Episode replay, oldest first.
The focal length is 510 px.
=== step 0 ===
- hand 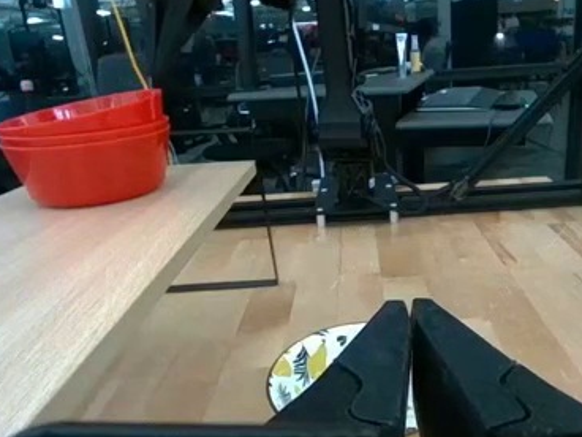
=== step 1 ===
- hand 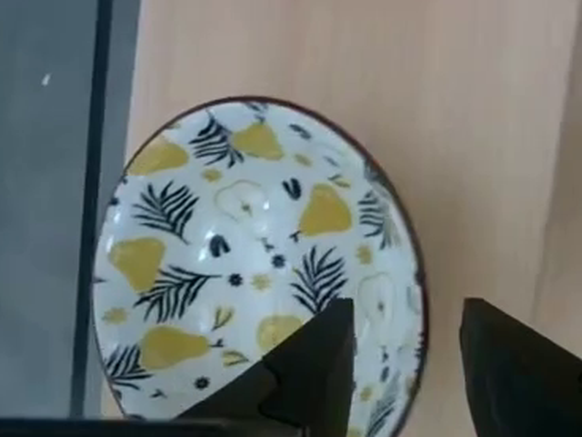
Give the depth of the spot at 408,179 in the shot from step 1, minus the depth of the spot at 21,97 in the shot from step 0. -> -2.75 meters.
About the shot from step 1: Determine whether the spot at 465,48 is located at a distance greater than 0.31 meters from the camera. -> No.
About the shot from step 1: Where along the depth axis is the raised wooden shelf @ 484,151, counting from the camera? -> 0.17 meters.
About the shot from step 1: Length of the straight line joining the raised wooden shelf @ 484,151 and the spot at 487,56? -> 0.03 meters.
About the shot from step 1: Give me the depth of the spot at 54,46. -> 1.81 meters.
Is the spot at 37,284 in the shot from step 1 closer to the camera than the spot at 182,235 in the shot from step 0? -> No.
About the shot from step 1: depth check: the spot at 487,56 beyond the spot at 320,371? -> Yes.
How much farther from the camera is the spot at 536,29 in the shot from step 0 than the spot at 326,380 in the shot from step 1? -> 2.64 meters.
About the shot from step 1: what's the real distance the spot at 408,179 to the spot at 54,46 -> 1.90 meters.
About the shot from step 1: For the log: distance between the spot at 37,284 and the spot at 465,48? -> 1.92 meters.
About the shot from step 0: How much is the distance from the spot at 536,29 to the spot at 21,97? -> 2.81 meters.
